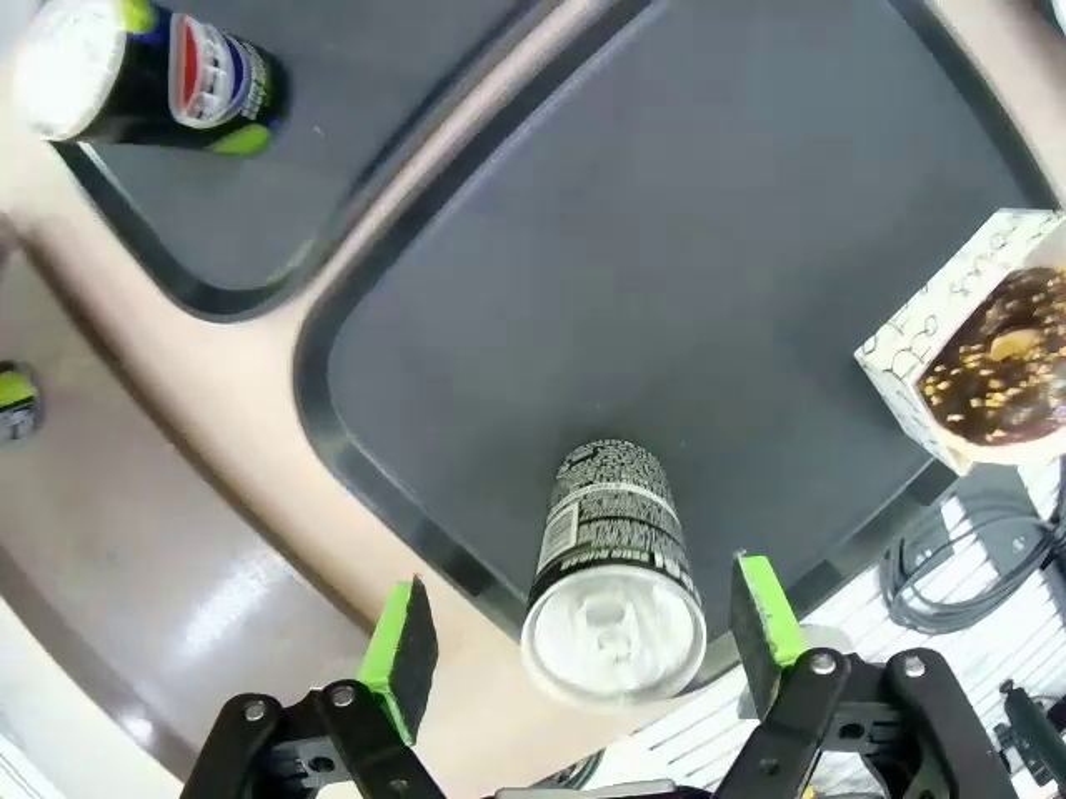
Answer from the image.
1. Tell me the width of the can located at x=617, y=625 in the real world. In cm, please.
4.3 cm
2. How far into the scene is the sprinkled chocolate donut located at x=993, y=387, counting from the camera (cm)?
16.8 cm
